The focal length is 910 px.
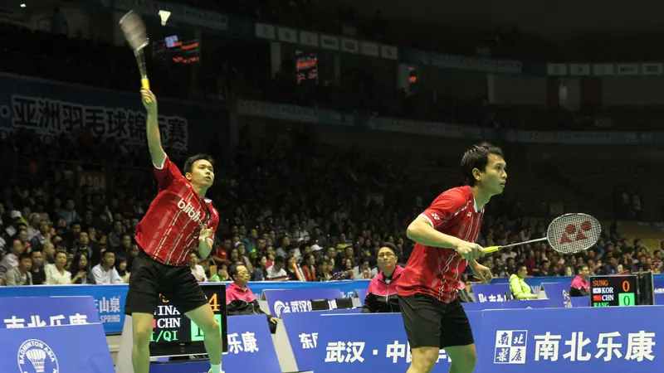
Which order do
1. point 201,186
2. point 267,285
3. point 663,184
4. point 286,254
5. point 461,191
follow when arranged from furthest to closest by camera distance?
point 663,184 → point 286,254 → point 267,285 → point 201,186 → point 461,191

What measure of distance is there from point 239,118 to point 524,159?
1319 cm

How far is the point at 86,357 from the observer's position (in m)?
7.39

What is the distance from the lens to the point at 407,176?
95.7 ft

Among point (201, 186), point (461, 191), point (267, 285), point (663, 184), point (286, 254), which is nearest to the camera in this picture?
point (461, 191)

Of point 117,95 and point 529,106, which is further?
point 529,106

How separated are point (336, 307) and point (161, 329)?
3728mm

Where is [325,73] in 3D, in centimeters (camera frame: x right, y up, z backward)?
(-21, 388, -3120)

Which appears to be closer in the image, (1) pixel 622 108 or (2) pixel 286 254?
(2) pixel 286 254

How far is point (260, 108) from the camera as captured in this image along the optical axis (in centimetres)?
2589

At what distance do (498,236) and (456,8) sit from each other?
447 inches

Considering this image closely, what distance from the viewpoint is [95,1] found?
67.3ft

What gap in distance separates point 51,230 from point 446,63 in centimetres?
2039

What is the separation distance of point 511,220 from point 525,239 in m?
2.10

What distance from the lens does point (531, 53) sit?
1369 inches

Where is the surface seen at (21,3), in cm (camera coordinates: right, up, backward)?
(-788, 465, -2319)

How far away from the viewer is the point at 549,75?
34.7m

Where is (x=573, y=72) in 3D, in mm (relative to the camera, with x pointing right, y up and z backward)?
(9143, 4313, -34469)

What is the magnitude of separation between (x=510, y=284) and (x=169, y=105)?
11.8 metres

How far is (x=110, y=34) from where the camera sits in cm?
2430

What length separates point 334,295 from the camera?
1284 centimetres

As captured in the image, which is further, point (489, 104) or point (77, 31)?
point (489, 104)

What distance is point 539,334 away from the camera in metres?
7.64
